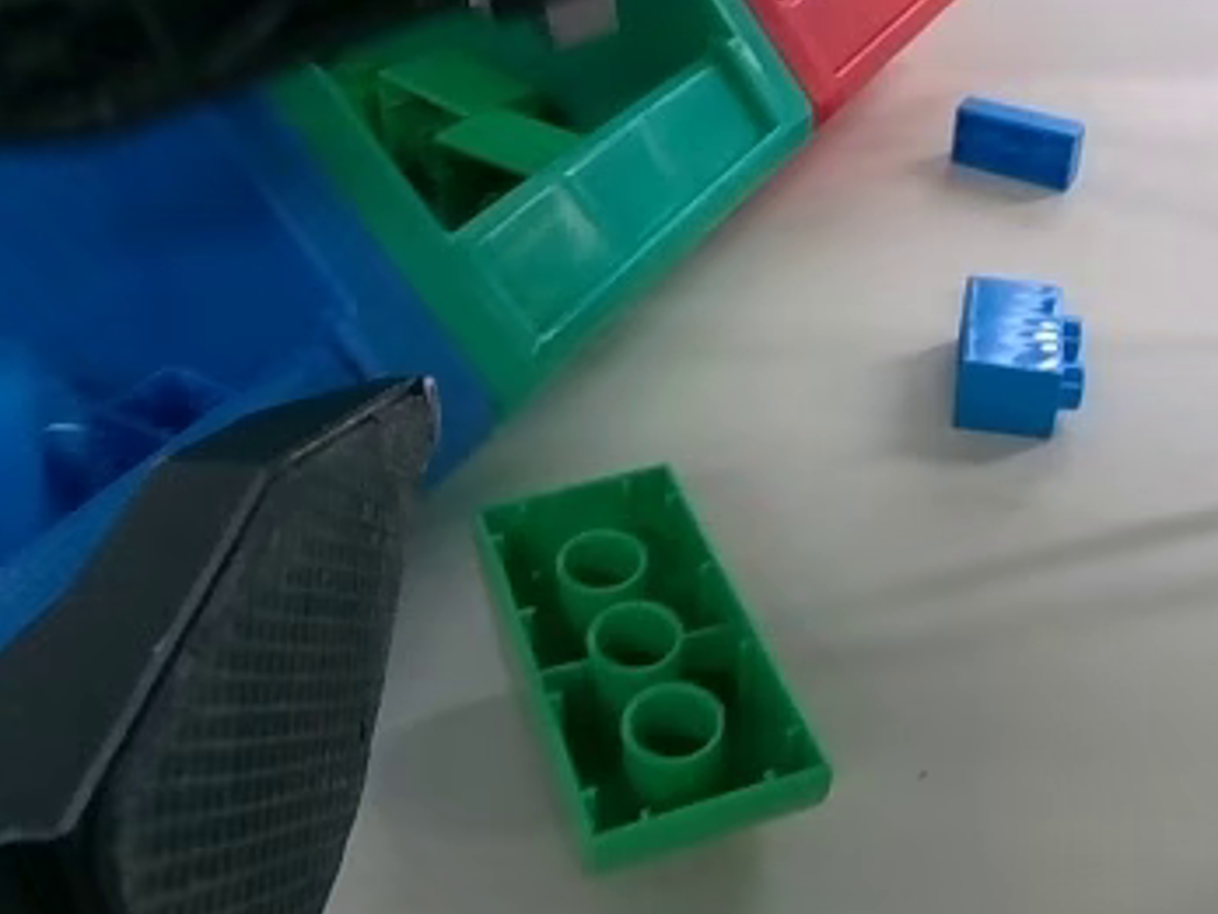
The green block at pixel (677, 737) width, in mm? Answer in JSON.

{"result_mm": 30}

